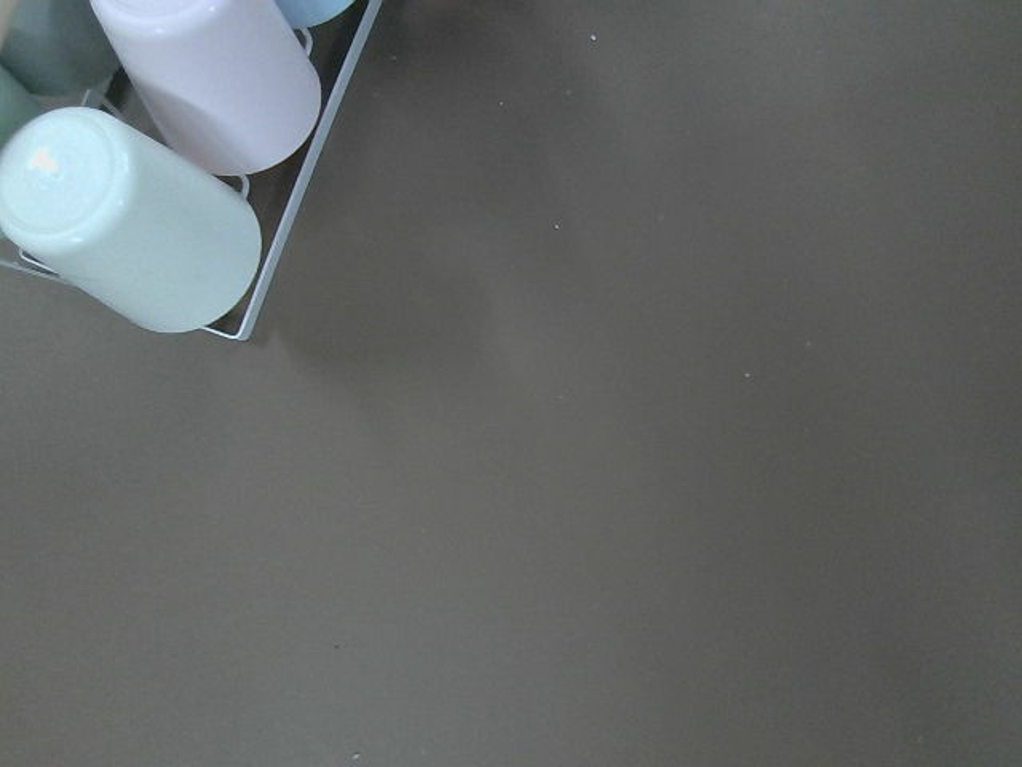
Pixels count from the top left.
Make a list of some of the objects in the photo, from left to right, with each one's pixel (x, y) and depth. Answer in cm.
- pale green cup: [162, 242], 26.8 cm
- white wire rack: [336, 47], 41.2 cm

